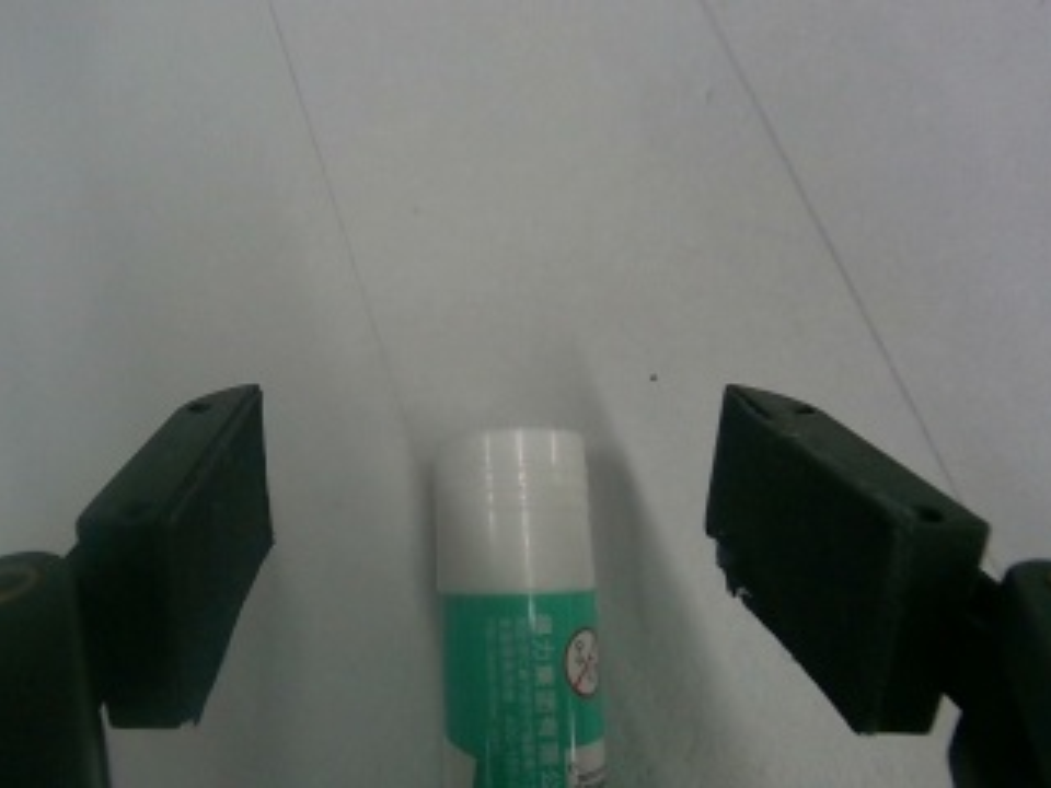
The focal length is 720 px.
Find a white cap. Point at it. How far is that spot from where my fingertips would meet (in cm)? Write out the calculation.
Where the fingertips would meet: at (482, 434), depth ≈ 11.2 cm
White cap: at (510, 471), depth ≈ 11.0 cm
Ahead = object depth − fingertip depth = 11.0 − 11.2 = -0.2 cm
Right of the fingertips ≈ 0.4 cm
Down from the fingertips ≈ 0.5 cm
Straight-line distance = √(ahead² + right² + down²) = √((-0.2)² + 0.4² + 0.5²) = 0.7 cm
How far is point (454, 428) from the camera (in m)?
0.139
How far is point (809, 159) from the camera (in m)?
0.146
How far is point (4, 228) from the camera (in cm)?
15.4
